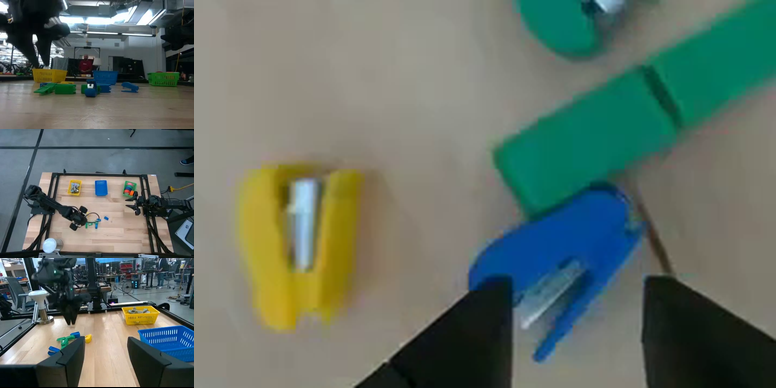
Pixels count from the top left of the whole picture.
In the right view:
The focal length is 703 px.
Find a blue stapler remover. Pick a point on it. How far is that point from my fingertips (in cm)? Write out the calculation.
Where the fingertips would meet: pixel (574, 308), depth ≈ 11.0 cm
Blue stapler remover: pixel (558, 265), depth ≈ 15.4 cm
Ahead = object depth - fingertip depth = 15.4 - 11.0 = 4.4 cm
Right of the fingertips ≈ 0.1 cm
Down from the fingertips ≈ -0.1 cm
Total distance = √(ahead² + right² + down²) = √(4.4² + 0.1² + (-0.1)²) = 4.4 cm
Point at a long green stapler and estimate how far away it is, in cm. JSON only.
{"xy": [658, 98], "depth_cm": 15.5}
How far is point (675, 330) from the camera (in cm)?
8.8
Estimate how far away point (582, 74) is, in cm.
16.2
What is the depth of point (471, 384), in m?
0.070
